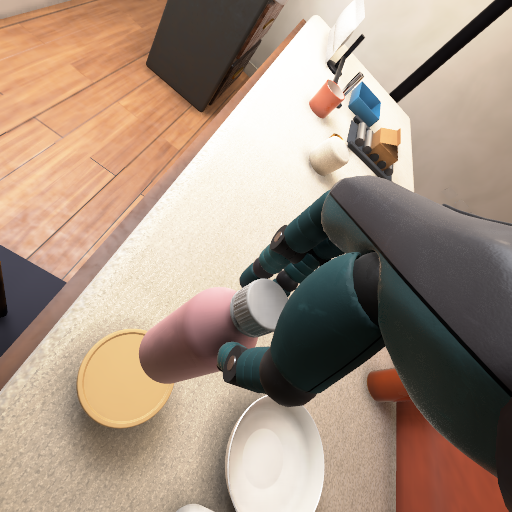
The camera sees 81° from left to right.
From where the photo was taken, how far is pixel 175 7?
4.999ft

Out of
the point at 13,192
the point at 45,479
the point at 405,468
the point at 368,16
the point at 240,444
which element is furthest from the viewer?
the point at 368,16

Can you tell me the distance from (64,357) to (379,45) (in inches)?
100.93

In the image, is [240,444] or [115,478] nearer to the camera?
[115,478]

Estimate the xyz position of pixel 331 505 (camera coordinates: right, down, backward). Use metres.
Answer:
(0.130, 0.428, -0.513)

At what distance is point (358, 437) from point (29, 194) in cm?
134.8

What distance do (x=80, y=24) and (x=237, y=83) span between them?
3.488ft

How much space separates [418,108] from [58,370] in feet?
8.93

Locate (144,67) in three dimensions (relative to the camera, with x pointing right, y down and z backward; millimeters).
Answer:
(-668, -1130, -1791)

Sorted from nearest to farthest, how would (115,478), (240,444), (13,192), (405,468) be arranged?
(115,478), (240,444), (405,468), (13,192)

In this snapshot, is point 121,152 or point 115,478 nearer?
point 115,478

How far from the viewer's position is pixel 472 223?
0.07 metres

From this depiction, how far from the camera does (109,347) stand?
1.209 feet

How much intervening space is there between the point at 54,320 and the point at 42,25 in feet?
5.88

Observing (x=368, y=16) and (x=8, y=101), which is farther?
(x=368, y=16)

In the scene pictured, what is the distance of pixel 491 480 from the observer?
1.577 ft

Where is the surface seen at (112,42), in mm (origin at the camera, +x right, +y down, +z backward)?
(-827, -1231, -1722)

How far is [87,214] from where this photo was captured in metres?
1.24

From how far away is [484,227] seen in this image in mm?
64

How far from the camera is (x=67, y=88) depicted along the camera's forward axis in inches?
56.27

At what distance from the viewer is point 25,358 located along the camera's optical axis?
1.373 feet

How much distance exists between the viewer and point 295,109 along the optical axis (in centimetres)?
102.6

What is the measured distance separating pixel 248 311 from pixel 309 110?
1110mm
